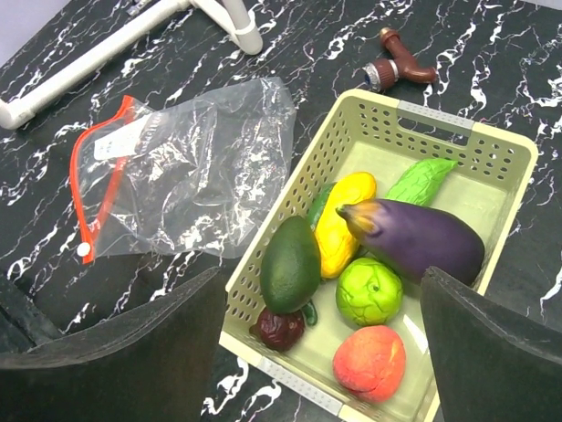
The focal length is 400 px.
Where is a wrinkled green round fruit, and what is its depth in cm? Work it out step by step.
Position in the image: (368, 283)
Opposite edges: (369, 258), (369, 325)
Apparent size = 325 − 258 = 67 px
Physical size ≈ 6.2 cm
Distance from the camera = focal length × physical size ÷ apparent size = 400 × 6.2 ÷ 67 = 37.0 cm
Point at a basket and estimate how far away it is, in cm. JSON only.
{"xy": [362, 142], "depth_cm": 49.4}
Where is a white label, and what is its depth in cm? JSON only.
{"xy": [115, 145], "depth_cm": 45.2}
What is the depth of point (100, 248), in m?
0.45
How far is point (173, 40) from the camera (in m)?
0.66
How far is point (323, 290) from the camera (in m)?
0.43
